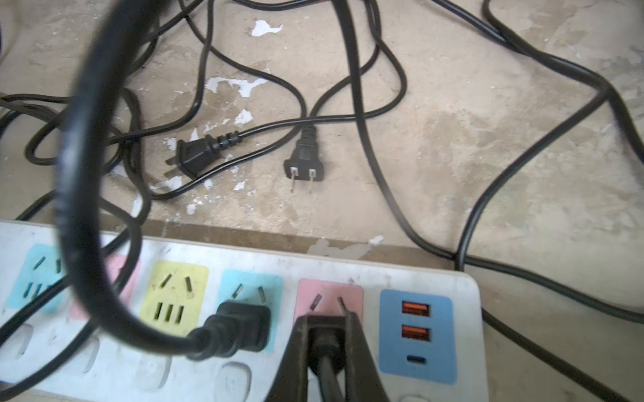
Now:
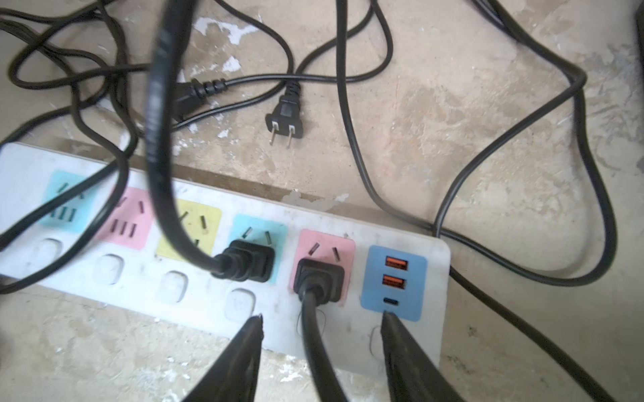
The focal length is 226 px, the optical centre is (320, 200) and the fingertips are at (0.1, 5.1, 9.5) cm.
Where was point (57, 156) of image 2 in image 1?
[37, 229]
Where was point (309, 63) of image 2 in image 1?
[322, 106]
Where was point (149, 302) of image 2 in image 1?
[127, 392]
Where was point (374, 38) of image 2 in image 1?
[384, 74]
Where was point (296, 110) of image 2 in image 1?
[315, 152]
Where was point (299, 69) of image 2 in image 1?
[312, 112]
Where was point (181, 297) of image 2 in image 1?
[163, 382]
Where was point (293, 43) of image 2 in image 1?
[303, 88]
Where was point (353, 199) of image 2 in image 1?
[389, 241]
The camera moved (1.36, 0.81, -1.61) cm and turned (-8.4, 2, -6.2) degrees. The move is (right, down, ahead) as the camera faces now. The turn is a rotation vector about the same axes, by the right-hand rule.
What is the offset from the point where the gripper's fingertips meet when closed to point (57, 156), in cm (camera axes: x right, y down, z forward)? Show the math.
Match in image 1: (37, 229)
Lens distortion: small, but non-square pixels can throw off triangulation
Estimated depth: about 15.0 cm
Right of the camera: about -17.5 cm
Down from the camera: about -2.7 cm
Offset = (right, down, depth) - fingertips = (-17.5, -2.7, 15.0) - (0.1, 5.1, 9.5) = (-17.6, -7.8, 5.5) cm
Would the fingertips close on that exact spot? no
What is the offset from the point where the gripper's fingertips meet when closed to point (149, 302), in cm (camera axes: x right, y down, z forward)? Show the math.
Match in image 1: (127, 392)
Lens distortion: small, but non-square pixels can throw off triangulation
Estimated depth: about 13.2 cm
Right of the camera: about -10.0 cm
Down from the camera: about 5.6 cm
Offset = (right, down, depth) - fingertips = (-10.0, 5.6, 13.2) - (0.1, 5.1, 9.5) = (-10.1, 0.5, 3.7) cm
Would the fingertips close on that exact spot? no
